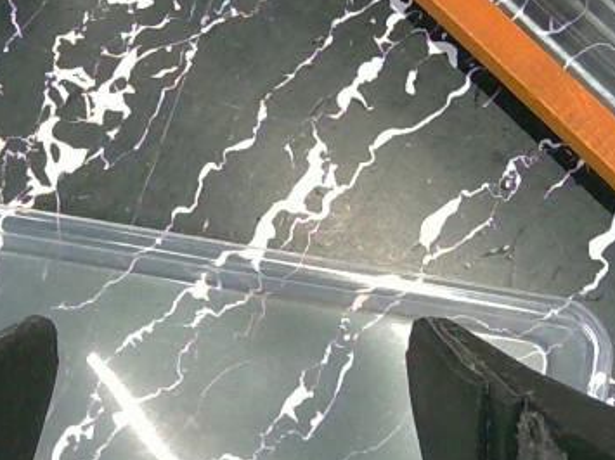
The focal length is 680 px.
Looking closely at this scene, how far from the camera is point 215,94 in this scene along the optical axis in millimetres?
312

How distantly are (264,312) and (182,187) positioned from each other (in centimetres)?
6.8

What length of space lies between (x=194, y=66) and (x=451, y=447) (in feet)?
0.781

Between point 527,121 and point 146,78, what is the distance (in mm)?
173

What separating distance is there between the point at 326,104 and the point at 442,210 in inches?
2.76

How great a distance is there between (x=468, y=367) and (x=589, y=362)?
0.210 metres

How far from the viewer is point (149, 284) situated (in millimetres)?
304

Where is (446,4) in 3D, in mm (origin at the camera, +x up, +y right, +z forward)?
(94, 57, 288)

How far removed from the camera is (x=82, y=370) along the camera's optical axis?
0.301m

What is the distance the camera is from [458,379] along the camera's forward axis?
0.379 feet

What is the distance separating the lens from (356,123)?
31.0 cm

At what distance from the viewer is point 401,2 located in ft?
1.033

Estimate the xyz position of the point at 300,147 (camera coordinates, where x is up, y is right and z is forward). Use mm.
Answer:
(37, -3, 309)

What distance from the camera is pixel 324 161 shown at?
0.308 meters

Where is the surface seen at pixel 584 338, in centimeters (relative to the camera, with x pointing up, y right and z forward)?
(-4.6, 11.8, 29.7)

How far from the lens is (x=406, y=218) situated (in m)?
0.305

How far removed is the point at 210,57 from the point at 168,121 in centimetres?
3.5

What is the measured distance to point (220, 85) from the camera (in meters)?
0.313
